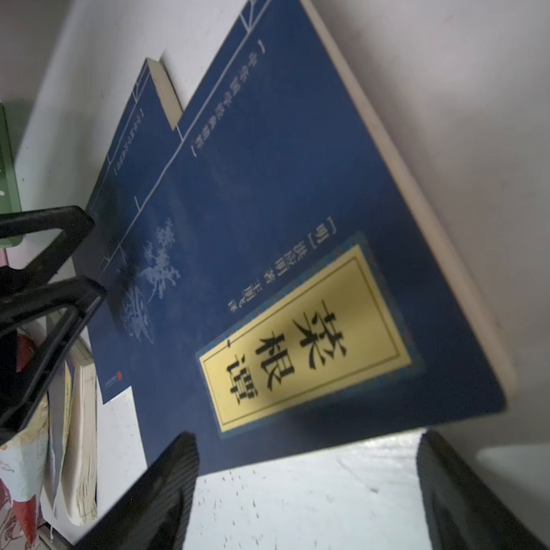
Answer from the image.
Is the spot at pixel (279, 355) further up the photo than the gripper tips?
yes
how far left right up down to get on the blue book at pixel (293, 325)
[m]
0.005 m to the left, then 0.029 m up
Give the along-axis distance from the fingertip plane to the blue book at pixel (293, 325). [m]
~0.018 m
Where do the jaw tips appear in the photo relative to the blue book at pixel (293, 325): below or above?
below
